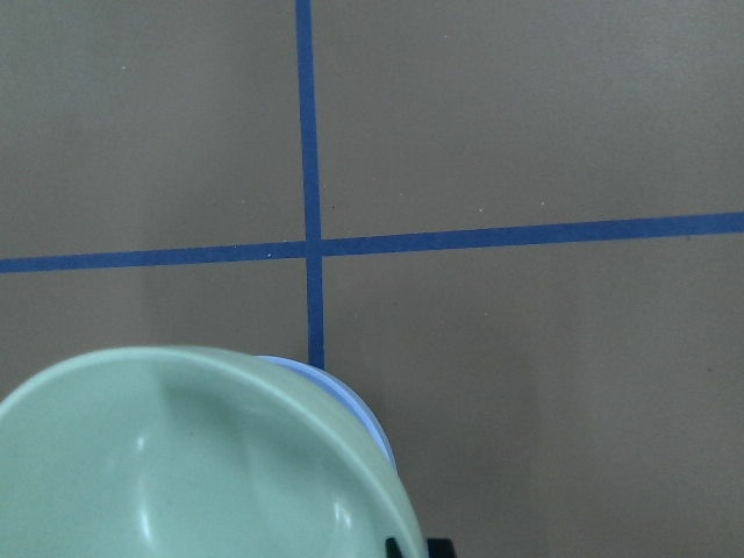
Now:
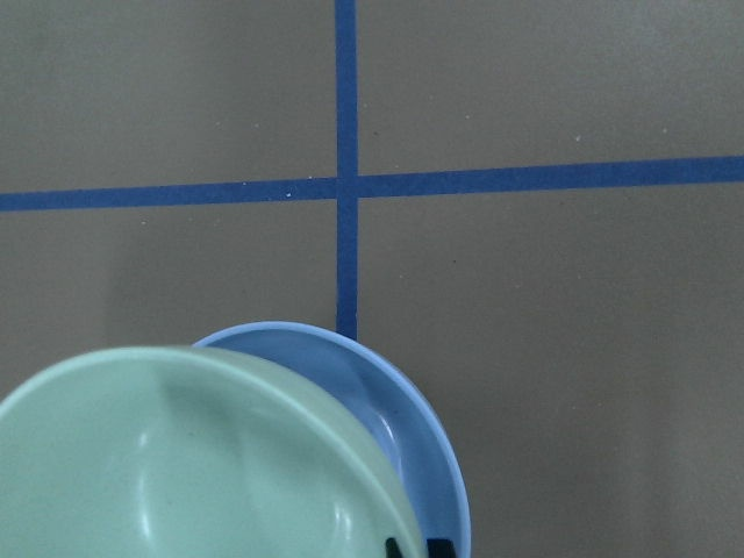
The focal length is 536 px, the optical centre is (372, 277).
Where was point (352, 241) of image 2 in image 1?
[318, 290]
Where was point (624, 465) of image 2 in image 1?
[524, 455]
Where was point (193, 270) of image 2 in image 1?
[196, 315]
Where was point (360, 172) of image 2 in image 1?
[323, 237]
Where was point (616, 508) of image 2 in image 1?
[520, 488]
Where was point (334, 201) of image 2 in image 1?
[303, 259]
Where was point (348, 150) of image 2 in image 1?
[313, 220]
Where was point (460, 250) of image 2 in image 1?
[399, 295]
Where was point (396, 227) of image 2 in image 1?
[351, 278]
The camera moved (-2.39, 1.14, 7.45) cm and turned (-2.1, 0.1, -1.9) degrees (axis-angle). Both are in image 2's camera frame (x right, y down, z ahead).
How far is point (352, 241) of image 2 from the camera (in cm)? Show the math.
Same point in image 1: (318, 290)
Lens distortion: small
Corrected for the turn = (318, 290) rotated by (2.1, -0.1, 1.9) degrees = (317, 269)
Parallax in x = 317 − 352 = -35 px
Pixels from centre = 317 − 372 = -55 px
Depth = (focal length × move right − pixels from centre × move ahead) / parallax = (536 × (-2.39) − (-55) × 7.45) / (-35) = (-1281.04 − (-409.75)) / (-35) = -871.29 / (-35) = 24.9 cm
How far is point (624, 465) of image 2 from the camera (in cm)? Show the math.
Same point in image 1: (524, 455)
Lens distortion: small
Corrected for the turn = (524, 455) rotated by (2.1, -0.1, 1.9) degrees = (516, 438)
Parallax in x = 516 − 624 = -108 px
Pixels from centre = 516 − 372 = 144 px
Depth = (focal length × move right − pixels from centre × move ahead) / parallax = (536 × (-2.39) − 144 × 7.45) / (-108) = (-1281.04 − 1072.8) / (-108) = -2353.84 / (-108) = 21.8 cm
